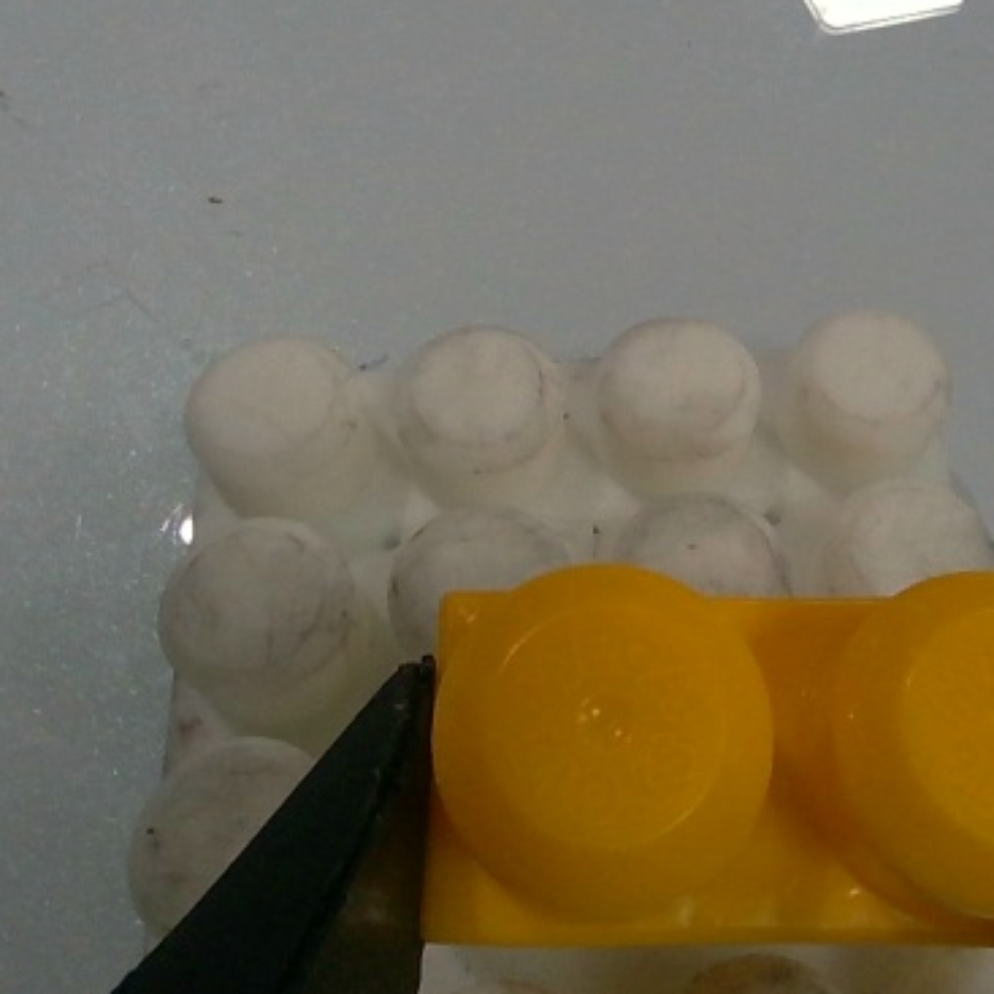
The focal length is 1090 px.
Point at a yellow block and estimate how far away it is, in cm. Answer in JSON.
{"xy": [673, 765], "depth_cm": 7.8}
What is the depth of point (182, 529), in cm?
17.9
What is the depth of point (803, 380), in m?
0.17
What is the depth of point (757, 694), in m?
0.08
